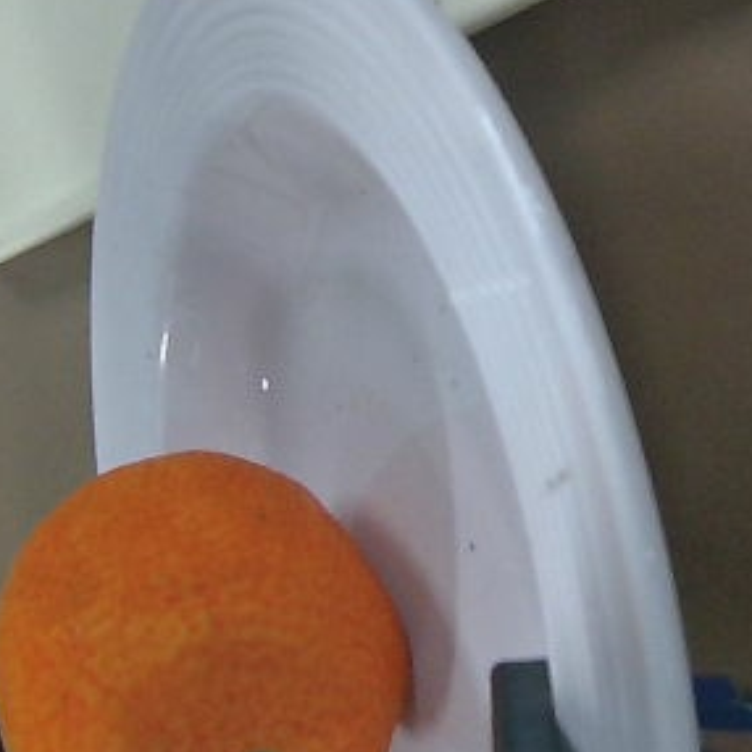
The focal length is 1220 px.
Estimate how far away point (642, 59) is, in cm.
19.3
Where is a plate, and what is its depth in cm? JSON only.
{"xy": [337, 285], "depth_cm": 21.6}
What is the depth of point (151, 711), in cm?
18.3
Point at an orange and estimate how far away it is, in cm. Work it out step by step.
Location: (198, 642)
Endpoints: (1, 724), (391, 606)
Size in the image = √((391 − 1)² + (724 − 606)²) = 407 px
Real size ≈ 6.3 cm
Distance = focal length × real size ÷ size in the image = 1220 × 6.3 ÷ 407 = 18.9 cm
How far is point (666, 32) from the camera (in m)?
0.19
